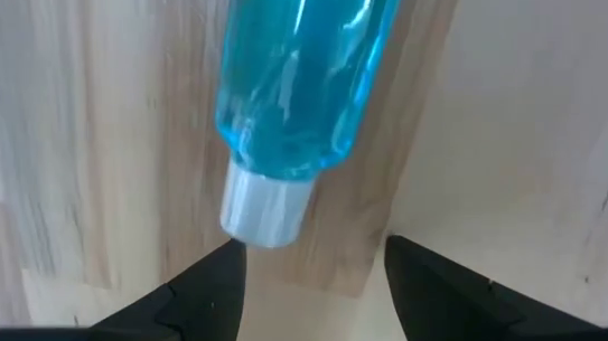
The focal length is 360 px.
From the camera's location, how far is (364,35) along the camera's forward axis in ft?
0.248

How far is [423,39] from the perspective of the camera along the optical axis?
0.294ft

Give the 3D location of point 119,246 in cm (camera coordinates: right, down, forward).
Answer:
(-6.6, 2.7, 12.5)

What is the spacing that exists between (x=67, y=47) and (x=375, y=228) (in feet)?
0.340

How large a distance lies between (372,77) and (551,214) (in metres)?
0.065

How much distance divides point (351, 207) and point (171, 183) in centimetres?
5.6

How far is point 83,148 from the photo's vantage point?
0.112 meters

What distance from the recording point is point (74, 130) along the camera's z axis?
110mm

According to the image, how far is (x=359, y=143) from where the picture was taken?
0.101 m

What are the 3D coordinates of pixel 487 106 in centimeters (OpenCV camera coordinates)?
(4.6, -1.6, 9.4)

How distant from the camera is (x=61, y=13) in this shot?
97 mm

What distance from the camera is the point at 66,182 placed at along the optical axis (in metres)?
0.118

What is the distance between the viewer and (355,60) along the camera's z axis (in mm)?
77

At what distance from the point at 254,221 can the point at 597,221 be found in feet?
0.306

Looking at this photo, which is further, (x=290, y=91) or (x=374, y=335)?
(x=374, y=335)

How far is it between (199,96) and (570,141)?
0.098m

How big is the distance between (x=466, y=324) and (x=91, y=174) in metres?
0.114

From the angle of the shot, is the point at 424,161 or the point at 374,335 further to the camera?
the point at 374,335

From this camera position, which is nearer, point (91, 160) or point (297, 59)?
point (297, 59)

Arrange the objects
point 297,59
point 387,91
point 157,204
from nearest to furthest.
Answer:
point 297,59 → point 387,91 → point 157,204

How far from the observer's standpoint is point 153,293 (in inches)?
2.63

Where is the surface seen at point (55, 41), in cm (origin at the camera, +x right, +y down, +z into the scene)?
(-7.1, -3.7, 10.0)

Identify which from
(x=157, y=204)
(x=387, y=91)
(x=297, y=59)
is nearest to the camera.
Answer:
(x=297, y=59)
